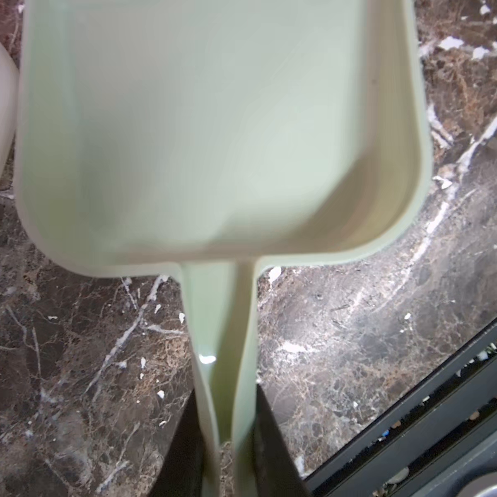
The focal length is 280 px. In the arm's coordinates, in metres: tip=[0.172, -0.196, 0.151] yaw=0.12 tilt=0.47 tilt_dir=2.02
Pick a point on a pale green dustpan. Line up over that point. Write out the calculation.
Pale green dustpan: pixel (225, 145)
Spot straight below the gripper: (251, 300)
Gap right in the image ~ -0.002 m
Gap up in the image ~ 0.084 m
Image right, in the arm's axes = (cos(yaw), sin(yaw)) = (cos(0.12), sin(0.12)) = (0.993, 0.120)
Image up, in the arm's axes = (-sin(yaw), cos(yaw)) = (-0.120, 0.993)
Move = gap right * image right + gap up * image up = -0.002 * (0.993, 0.120) + 0.084 * (-0.120, 0.993) = (-0.012, 0.083) m
New position = tip + move = (0.172, -0.196) + (-0.012, 0.083) = (0.160, -0.113) m
Distance to move = sqrt((-0.012)**2 + 0.083**2) = 0.084 m
Lined up already (within 0.02 m)? 0.084 >= 0.02, so no
